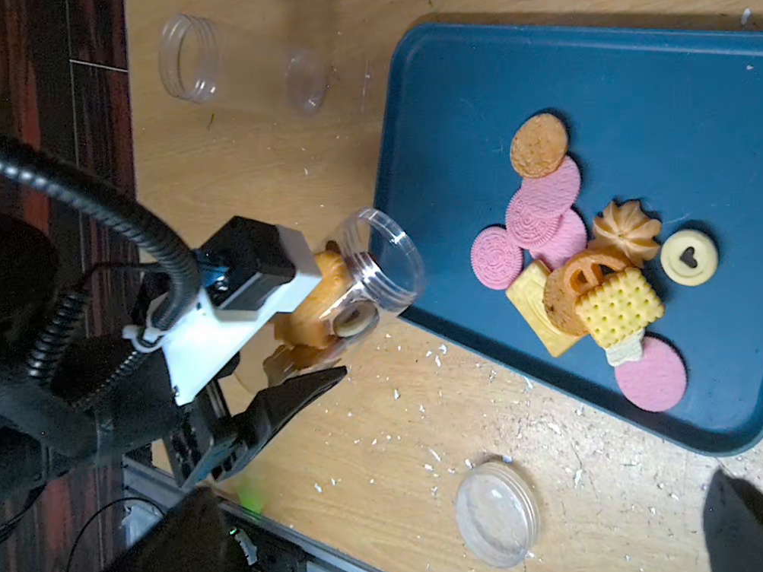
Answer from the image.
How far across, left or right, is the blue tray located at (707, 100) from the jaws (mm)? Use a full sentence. The side offset from the fingertips to the blue tray located at (707, 100) works out to 140 mm right.
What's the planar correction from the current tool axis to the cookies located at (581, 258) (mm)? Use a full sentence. The sideways and vertical offset from the gripper's axis to the cookies located at (581, 258) is 73 mm right and 72 mm down.
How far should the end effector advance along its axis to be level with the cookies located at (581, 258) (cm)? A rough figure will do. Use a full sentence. In the gripper's forward direction, the gap from the tips to the cookies located at (581, 258) measures 21 cm.
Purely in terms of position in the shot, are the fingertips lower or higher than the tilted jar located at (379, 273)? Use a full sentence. In the shot, the fingertips appear lower than the tilted jar located at (379, 273).
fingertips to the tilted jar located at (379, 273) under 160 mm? nope
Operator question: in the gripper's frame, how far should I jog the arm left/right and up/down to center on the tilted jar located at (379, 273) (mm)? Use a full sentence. The in-plane displacement from the gripper axis to the tilted jar located at (379, 273) amounts to 49 mm left and 73 mm down.
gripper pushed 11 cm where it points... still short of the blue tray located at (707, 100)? yep
